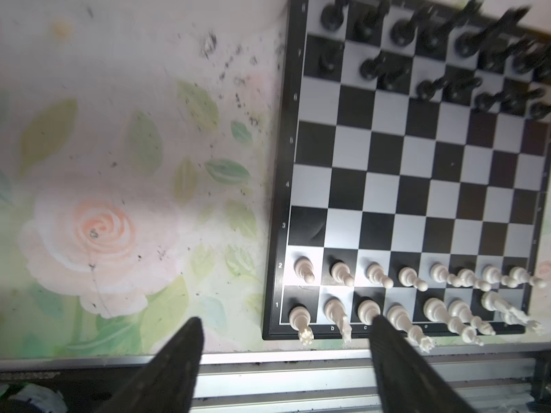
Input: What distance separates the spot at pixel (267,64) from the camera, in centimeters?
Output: The depth is 19.2 cm.
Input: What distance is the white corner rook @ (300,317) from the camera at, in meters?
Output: Approximately 0.194 m.
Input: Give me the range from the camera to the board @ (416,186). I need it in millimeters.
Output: It's 203 mm away.
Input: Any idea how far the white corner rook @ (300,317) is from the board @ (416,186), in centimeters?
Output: Estimated: 14.8 cm.
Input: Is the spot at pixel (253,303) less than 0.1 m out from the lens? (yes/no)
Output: no
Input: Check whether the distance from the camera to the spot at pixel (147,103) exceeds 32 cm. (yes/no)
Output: no
